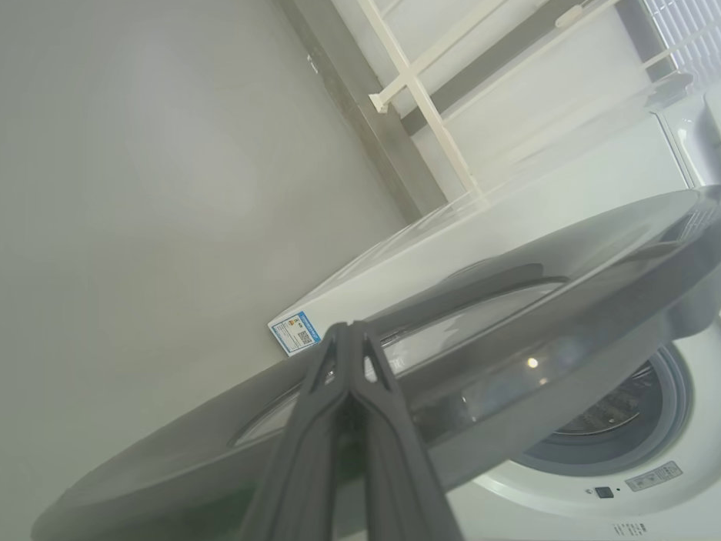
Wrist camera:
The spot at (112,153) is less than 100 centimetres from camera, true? Yes.
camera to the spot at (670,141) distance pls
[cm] 36
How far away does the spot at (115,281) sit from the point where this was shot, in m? 0.59
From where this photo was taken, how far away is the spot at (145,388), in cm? 57
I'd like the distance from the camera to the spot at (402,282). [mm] 548
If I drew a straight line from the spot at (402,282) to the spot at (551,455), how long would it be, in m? 0.36
